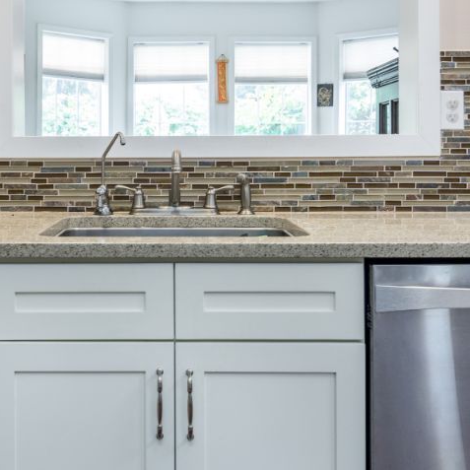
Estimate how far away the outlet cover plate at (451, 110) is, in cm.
188.6
